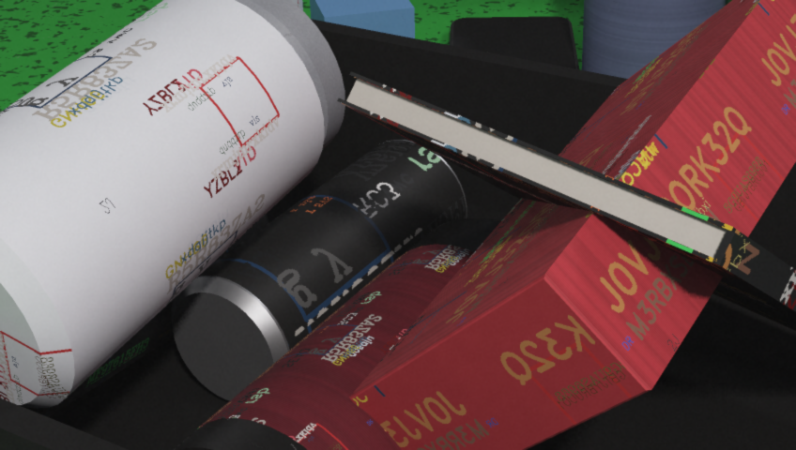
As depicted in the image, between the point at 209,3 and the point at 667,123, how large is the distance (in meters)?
0.166

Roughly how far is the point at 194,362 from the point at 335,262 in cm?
6.2

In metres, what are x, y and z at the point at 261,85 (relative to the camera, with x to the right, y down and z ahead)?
(-0.044, -0.045, 0.433)

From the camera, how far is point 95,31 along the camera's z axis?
2.769ft

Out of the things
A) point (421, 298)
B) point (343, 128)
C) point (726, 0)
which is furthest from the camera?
point (726, 0)

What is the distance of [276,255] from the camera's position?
1.571 feet

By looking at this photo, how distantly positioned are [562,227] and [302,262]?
6.12 inches

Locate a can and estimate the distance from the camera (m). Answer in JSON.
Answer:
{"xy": [310, 262], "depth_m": 0.482}

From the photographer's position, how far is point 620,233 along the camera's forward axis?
332mm

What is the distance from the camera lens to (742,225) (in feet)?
1.179

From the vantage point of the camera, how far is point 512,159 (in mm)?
347

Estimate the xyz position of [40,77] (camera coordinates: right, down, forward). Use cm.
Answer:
(-20.7, -8.6, 78.0)

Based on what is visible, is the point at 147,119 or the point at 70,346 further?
the point at 147,119

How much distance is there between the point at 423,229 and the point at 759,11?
171 mm

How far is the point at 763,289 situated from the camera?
0.330 m

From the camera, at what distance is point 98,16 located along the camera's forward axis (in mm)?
868

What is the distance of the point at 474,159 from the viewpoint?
35.1cm

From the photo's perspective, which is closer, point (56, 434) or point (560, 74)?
point (56, 434)
